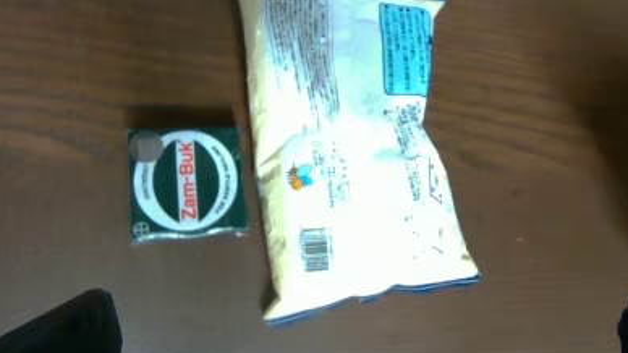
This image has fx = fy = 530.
Input: In an unaltered print of this photo, which half, left or right, should you tell a friend to check for the small green square Zam-Buk tin near (186, 161)?
Output: left
Input: For the longest reach from an image edge to the small green square Zam-Buk tin near (186, 161), should the arm enter from the left or right edge?
Output: right
